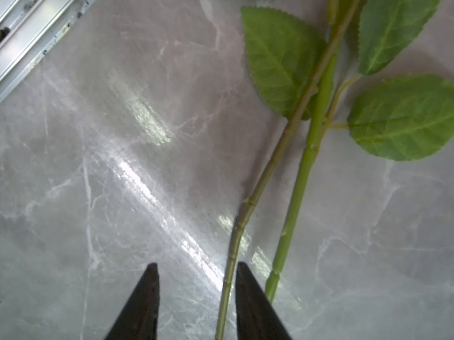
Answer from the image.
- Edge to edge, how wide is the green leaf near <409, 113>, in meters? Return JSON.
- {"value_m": 0.039}
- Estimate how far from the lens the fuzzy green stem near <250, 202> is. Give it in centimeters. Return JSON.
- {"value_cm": 12.1}
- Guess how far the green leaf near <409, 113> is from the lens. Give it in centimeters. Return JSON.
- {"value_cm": 9.8}
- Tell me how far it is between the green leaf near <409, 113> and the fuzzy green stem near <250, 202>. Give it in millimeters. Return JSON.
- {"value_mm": 76}
